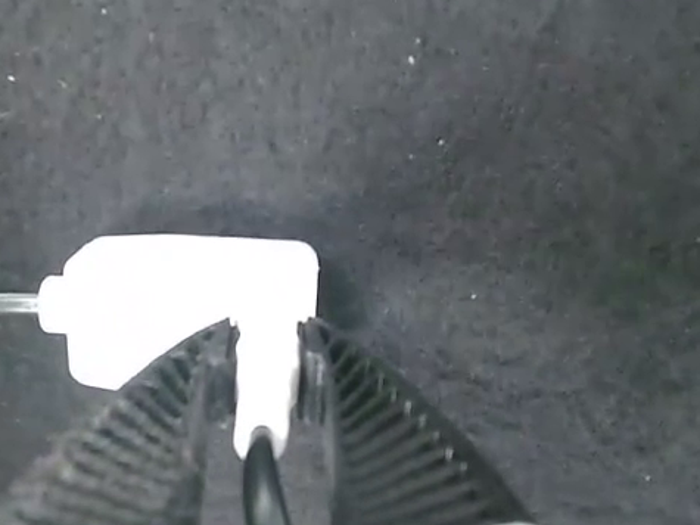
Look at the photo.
For this image, determine the depth of point (386, 230). Answer in inches. Reply in plain English.
=> It's roughly 5.5 in from the lens.
Of the two, the white plug @ (187, 300) and point (74, 472), which is closest to the camera? Reply in plain English.
=> That would be point (74, 472).
Next, the distance between the white plug @ (187, 300) and point (133, 307). Answer in inches. Reply in plain English.
=> 0.4 in
What's the range from the camera to point (294, 367), in inches? Reply in plain English.
=> It's roughly 4.8 in from the lens.
